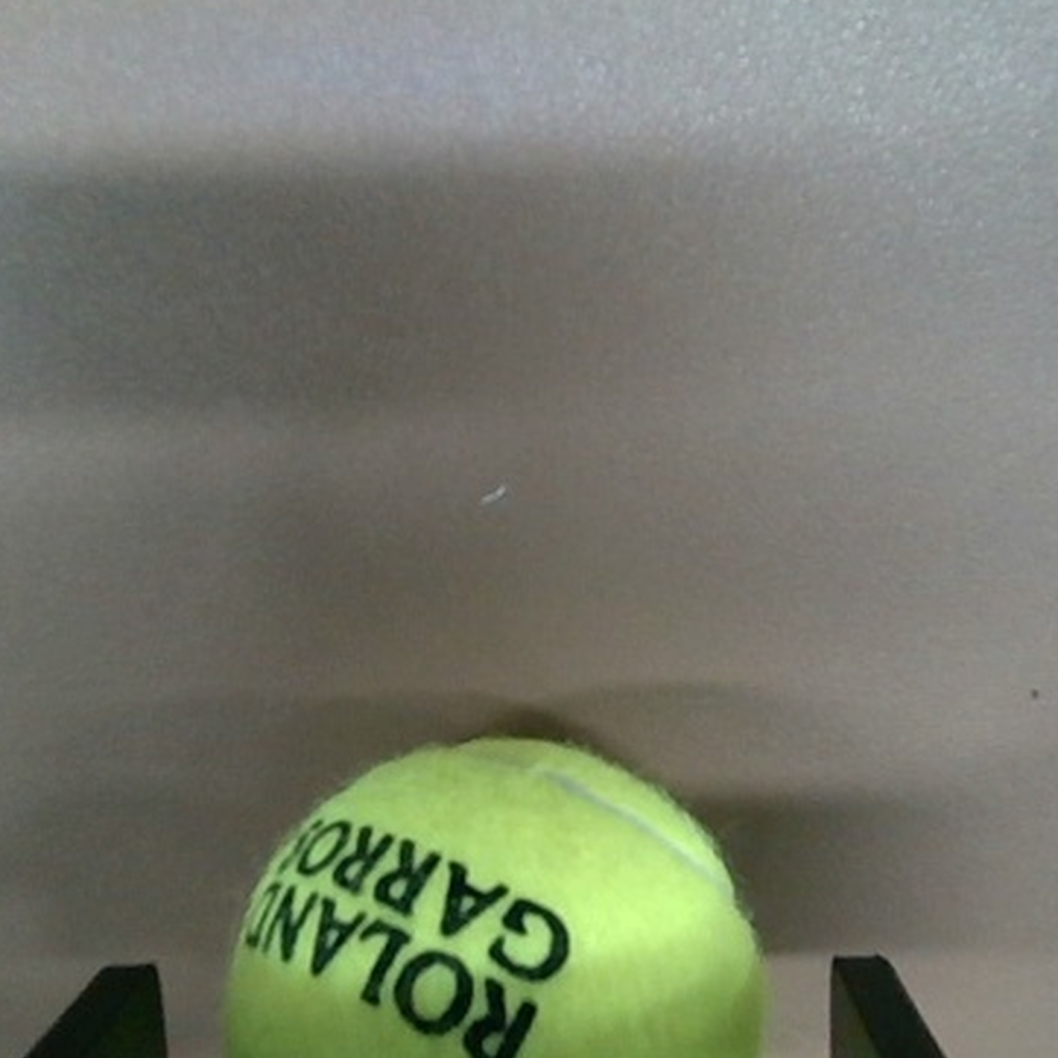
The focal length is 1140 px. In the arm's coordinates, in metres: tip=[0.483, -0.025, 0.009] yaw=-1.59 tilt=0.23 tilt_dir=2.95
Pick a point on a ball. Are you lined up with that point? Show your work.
Ball: pixel (498, 1039)
Where the gripper would land: (508, 914)
Offset right in the image ≈ 0.005 m
Offset up in the image ≈ 0.028 m (measured parallel to the ground, though from here the point appears below the landing spot)
Image right, in the arm's axes = (cos(yaw), sin(yaw)) = (cos(-1.59), sin(-1.59)) = (-0.019, -1.000)
Image up, in the arm's axes = (-sin(yaw), cos(yaw)) = (1.000, -0.019)
Move = offset right × image right + offset up × image up = 0.005 × (-0.019, -1.000) + 0.028 × (1.000, -0.019) = (0.028, -0.006) m
Target = tip + move = (0.483, -0.025) + (0.028, -0.006) = (0.511, -0.031) m
Distance to move = √(0.028² + (-0.006)²) = 0.029 m
Lined up (within 0.02 m)? 0.029 ≥ 0.02, so no
